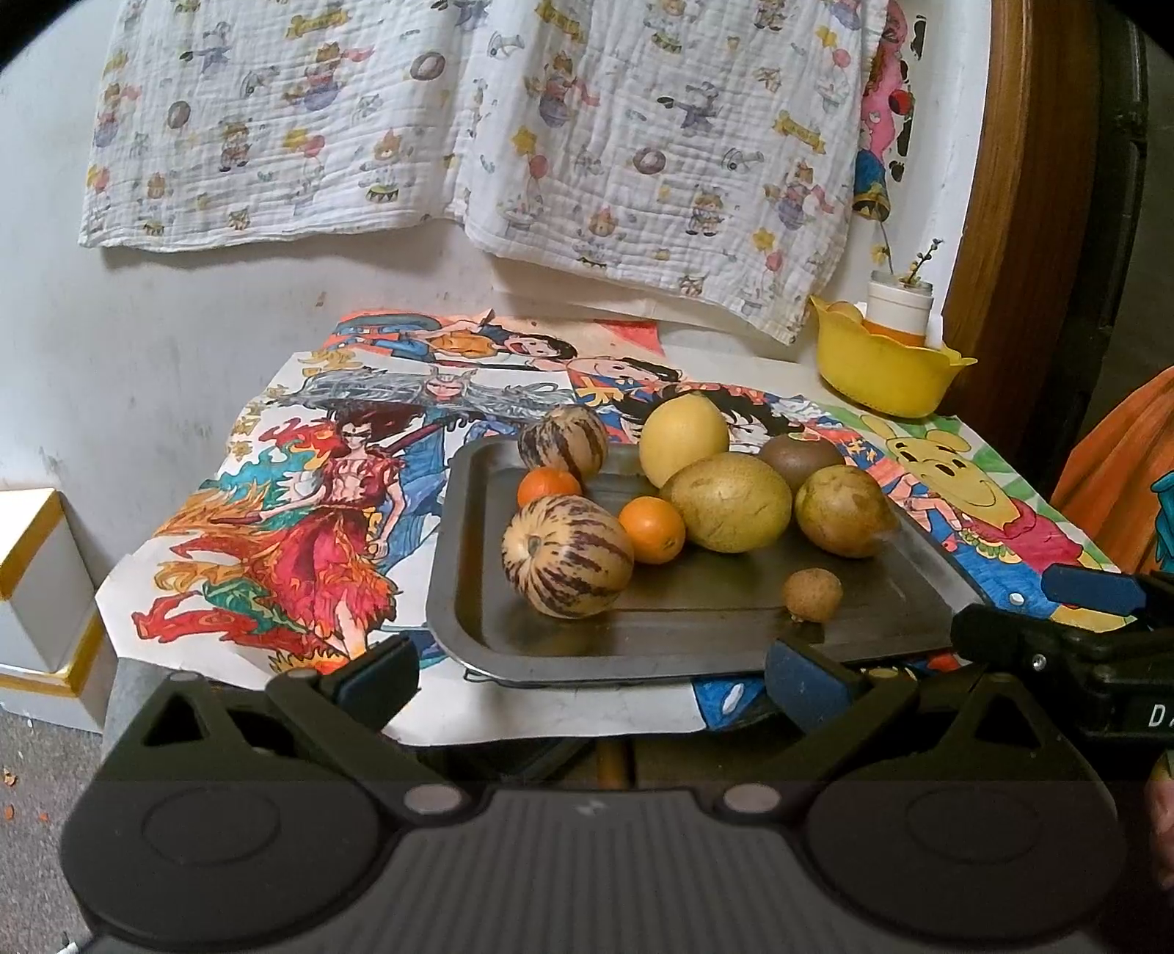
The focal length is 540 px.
<question>Which direction, right or left, should a viewer glance to move from the smooth brown oval fruit at <845, 514> over to the striped brown melon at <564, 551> in this picture?</question>
<answer>left</answer>
<question>If the image were mirrored left-to-right, which side would the smooth brown oval fruit at <845, 514> be on relative to the striped brown melon, right or left?</question>
<answer>left</answer>
